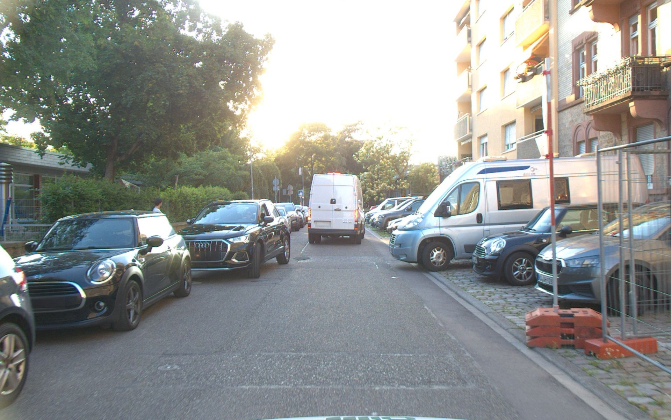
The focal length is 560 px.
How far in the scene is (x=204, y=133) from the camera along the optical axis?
27080 mm

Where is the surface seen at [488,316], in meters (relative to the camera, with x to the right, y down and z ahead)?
(2.02, 1.43, 7.72)

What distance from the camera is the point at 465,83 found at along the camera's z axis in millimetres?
37369

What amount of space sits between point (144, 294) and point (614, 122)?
1580 cm

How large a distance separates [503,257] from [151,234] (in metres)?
6.19

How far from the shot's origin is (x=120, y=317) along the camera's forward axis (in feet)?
21.8

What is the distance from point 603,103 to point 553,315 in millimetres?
12980

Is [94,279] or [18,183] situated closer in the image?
[94,279]

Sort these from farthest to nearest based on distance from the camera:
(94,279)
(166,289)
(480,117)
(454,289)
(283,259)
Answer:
1. (480,117)
2. (283,259)
3. (454,289)
4. (166,289)
5. (94,279)

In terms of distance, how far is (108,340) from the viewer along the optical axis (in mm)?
6264

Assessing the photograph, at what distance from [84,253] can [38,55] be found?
660 cm

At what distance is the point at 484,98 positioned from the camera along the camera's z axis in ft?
114

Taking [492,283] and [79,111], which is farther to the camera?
[79,111]

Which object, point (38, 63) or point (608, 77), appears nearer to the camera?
point (38, 63)

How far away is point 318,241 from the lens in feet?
72.3

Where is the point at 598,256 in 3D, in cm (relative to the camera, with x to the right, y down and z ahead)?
(339, 62, 744)

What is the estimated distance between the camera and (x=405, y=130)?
3016 inches

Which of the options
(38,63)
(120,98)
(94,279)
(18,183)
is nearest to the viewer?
(94,279)

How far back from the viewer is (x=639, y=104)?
15.5 metres

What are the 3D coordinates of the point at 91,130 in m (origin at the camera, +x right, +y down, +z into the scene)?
(-9.55, -2.78, 21.56)

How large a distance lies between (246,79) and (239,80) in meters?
1.56

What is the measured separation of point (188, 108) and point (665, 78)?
1516 cm

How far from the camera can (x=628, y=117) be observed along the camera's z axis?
1759cm
